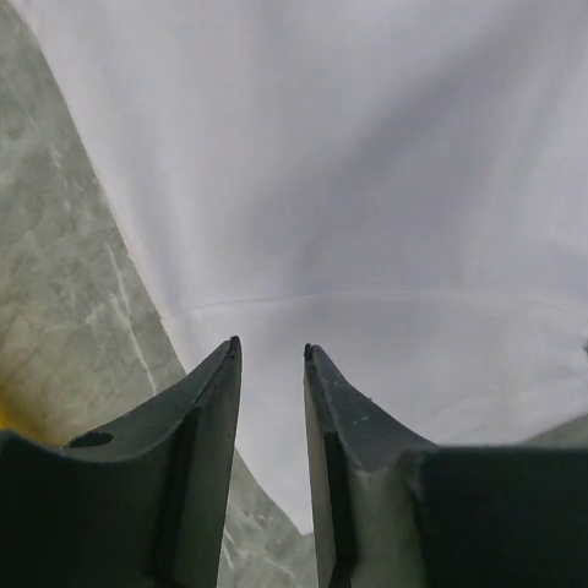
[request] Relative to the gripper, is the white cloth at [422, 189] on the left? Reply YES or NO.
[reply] NO
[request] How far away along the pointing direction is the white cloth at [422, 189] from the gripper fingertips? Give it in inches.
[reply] 3.1
